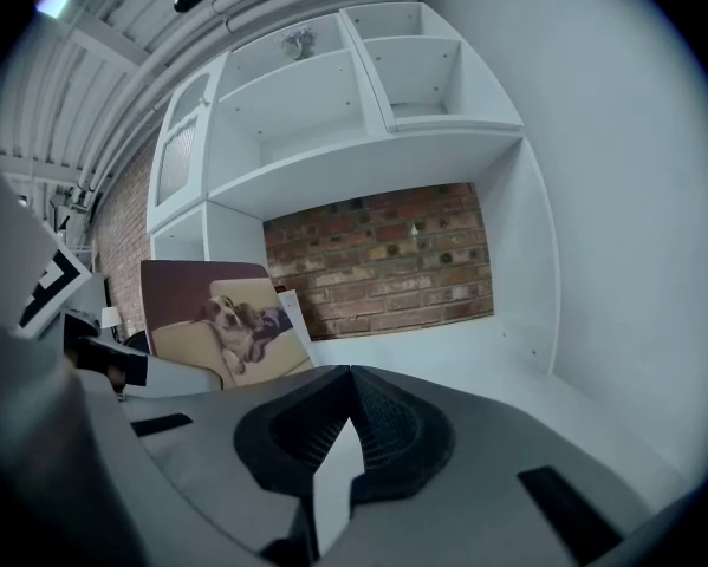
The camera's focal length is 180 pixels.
In this photo, of the dog cover located at (221, 326) and the surface at (397, 286), the more distant one is the surface at (397, 286).
Measured from the camera, the surface at (265, 191) is 36.8 centimeters away.
From the lens, the surface at (258, 129) is about 45.4 centimeters away.
The scene depth at the surface at (251, 124) is 42.3 centimeters.
Of the surface at (244, 275) and the surface at (501, 219), the shallower in depth is the surface at (244, 275).
